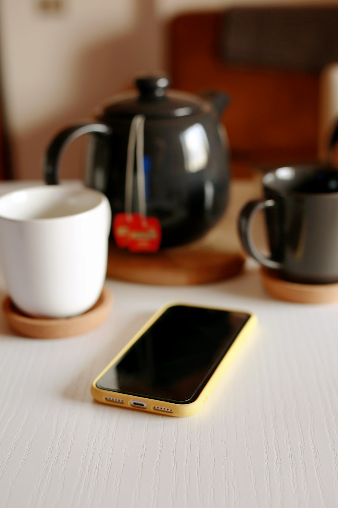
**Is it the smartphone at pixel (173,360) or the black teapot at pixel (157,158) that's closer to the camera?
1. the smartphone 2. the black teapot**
1

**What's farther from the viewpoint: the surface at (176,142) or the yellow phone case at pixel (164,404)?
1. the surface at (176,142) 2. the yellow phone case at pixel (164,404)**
1

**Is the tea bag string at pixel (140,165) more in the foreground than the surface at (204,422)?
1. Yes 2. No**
2

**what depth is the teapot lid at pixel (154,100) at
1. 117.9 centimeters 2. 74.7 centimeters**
2

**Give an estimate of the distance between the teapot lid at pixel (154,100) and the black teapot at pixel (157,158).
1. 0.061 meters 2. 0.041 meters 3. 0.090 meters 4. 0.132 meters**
1

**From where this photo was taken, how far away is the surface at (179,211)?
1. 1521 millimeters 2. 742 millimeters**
2

